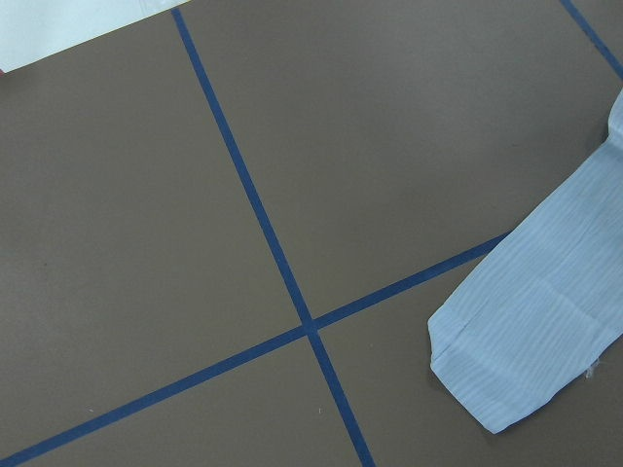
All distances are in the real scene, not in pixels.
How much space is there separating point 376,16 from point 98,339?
0.440m

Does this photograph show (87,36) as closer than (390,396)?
No

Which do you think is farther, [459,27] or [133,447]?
[459,27]

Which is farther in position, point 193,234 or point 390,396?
point 193,234

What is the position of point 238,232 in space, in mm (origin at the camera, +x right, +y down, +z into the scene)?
(-70, -4, 435)

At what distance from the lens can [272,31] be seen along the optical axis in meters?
0.504

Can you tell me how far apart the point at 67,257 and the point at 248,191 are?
18.5cm

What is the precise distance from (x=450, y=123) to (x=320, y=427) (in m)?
0.316

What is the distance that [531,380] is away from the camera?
0.380 meters

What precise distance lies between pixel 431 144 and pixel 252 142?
0.593 ft

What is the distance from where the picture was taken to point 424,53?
486 mm

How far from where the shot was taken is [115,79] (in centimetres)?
49.5

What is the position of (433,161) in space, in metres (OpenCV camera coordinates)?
(0.120, -0.073, 0.447)

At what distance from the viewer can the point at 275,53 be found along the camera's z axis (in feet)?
1.624

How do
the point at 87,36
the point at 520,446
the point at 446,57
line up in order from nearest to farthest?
the point at 520,446, the point at 446,57, the point at 87,36

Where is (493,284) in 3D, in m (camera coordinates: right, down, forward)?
(0.162, 0.043, 0.406)

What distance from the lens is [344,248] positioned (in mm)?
425

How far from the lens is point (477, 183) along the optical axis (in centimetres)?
43.8

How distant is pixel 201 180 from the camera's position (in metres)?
0.453

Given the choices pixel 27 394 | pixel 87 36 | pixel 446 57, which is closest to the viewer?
pixel 27 394

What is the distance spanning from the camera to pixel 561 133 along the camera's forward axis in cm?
45.0

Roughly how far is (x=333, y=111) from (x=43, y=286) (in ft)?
1.087

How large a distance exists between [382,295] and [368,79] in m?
0.230
